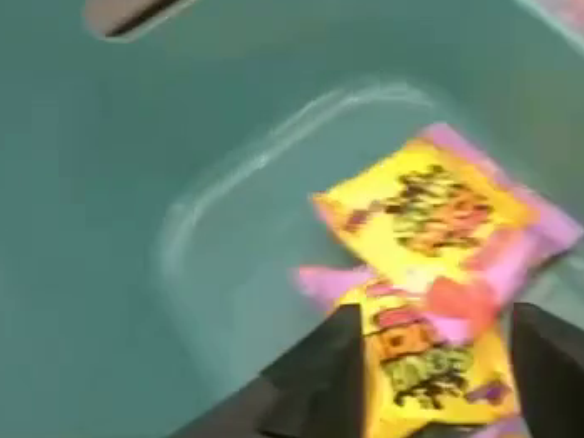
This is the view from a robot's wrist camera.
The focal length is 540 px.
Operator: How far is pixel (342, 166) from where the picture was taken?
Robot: I'd say 0.247 m.
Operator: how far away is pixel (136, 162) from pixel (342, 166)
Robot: 0.085 m or so.
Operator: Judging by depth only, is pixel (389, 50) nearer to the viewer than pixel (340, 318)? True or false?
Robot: false
